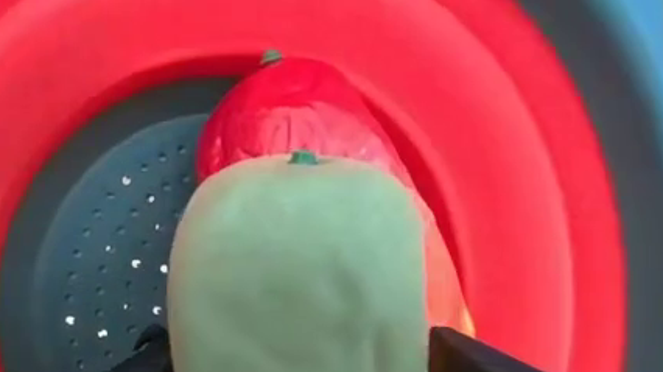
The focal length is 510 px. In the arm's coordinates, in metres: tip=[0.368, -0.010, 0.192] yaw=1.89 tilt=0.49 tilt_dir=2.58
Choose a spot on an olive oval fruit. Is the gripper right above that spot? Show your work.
Olive oval fruit: pixel (294, 338)
Spot straight below the gripper: (307, 344)
Error right in the image ≈ -0.014 m
Error up in the image ≈ 0.007 m
Image right, in the arm's axes = (cos(yaw), sin(yaw)) = (cos(1.89), sin(1.89)) = (-0.314, 0.949)
Image up, in the arm's axes = (-sin(yaw), cos(yaw)) = (-0.949, -0.314)
Move = error right · image right + error up · image up = -0.014 · (-0.314, 0.949) + 0.007 · (-0.949, -0.314) = (-0.002, -0.015) m
Goal = tip + move = (0.368, -0.010) + (-0.002, -0.015) = (0.366, -0.025) m
Length of the move = √((-0.002)² + (-0.015)²) = 0.015 m
Lined up (within 0.02 m)? 0.015 < 0.02, so yes
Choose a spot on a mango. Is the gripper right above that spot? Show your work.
Mango: pixel (294, 105)
Spot straight below the gripper: (307, 344)
Error right in the image ≈ 0.005 m (measured parallel to the ground, though from here the point appears left of the landing spot)
Error up in the image ≈ 0.055 m
Image right, in the arm's axes = (cos(yaw), sin(yaw)) = (cos(1.89), sin(1.89)) = (-0.314, 0.949)
Image up, in the arm's axes = (-sin(yaw), cos(yaw)) = (-0.949, -0.314)
Move = error right · image right + error up · image up = 0.005 · (-0.314, 0.949) + 0.055 · (-0.949, -0.314) = (-0.054, -0.013) m
Goal = tip + move = (0.368, -0.010) + (-0.054, -0.013) = (0.314, -0.023) m
Length of the move = √((-0.054)² + (-0.013)²) = 0.056 m
Lined up (within 0.02 m)? 0.056 ≥ 0.02, so no
